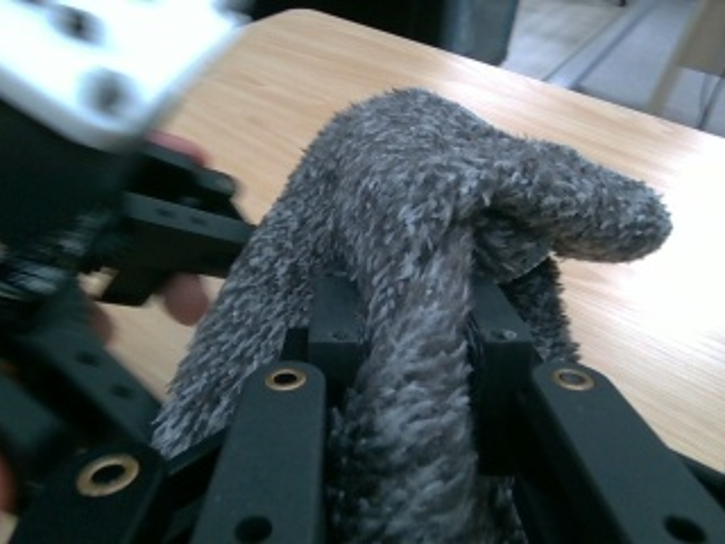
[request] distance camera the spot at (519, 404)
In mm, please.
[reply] Around 74 millimetres.
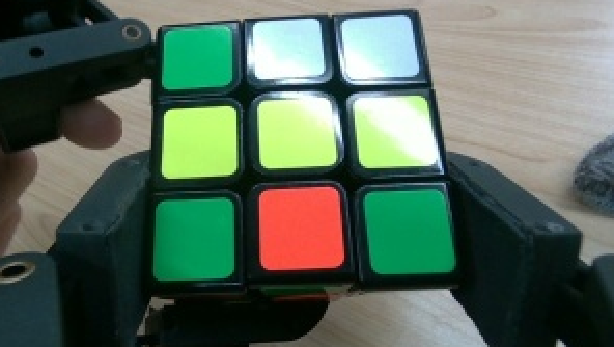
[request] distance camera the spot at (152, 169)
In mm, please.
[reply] Around 82 millimetres.
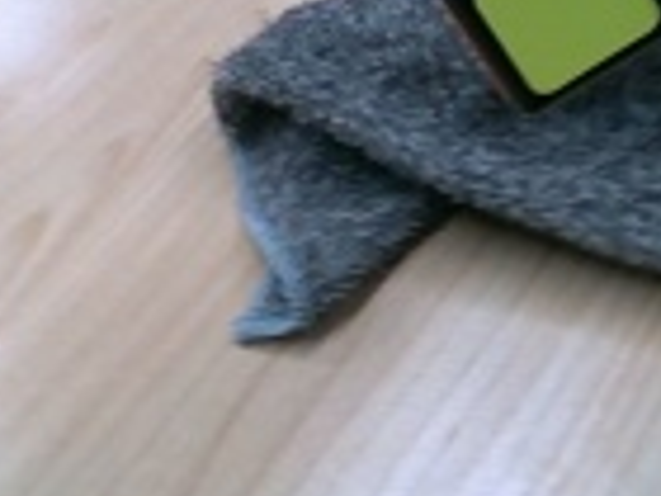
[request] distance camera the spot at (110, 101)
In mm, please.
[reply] Around 337 millimetres.
